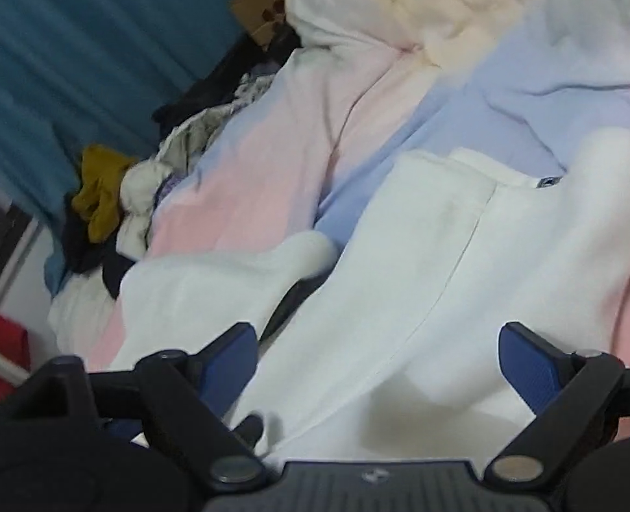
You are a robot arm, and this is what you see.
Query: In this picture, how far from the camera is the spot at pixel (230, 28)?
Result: Approx. 167.1 centimetres.
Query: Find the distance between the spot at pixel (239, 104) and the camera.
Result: Approx. 131.2 centimetres.
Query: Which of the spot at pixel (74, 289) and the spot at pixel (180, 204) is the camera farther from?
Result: The spot at pixel (74, 289).
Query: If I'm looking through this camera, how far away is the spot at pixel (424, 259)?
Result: Approx. 27.7 centimetres.
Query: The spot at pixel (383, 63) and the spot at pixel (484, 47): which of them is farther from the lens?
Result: The spot at pixel (383, 63).
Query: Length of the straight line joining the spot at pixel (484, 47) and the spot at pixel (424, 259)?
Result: Approx. 23.4 centimetres.
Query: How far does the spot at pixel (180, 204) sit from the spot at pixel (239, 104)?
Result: Approx. 75.4 centimetres.
